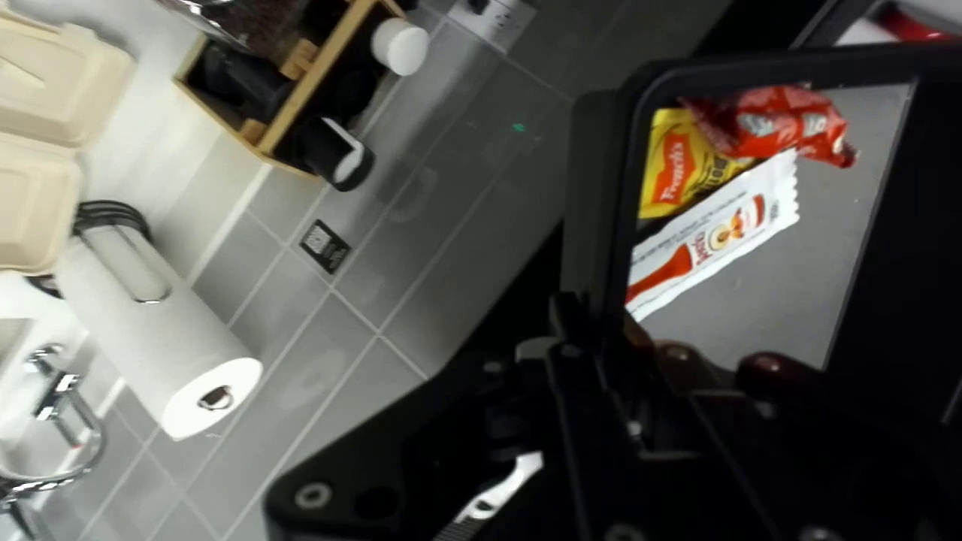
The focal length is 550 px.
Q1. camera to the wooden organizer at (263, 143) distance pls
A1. 67.7 centimetres

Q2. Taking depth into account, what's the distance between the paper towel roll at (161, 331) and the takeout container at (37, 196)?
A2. 21.6 centimetres

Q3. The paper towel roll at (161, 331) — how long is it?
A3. 30.0 centimetres

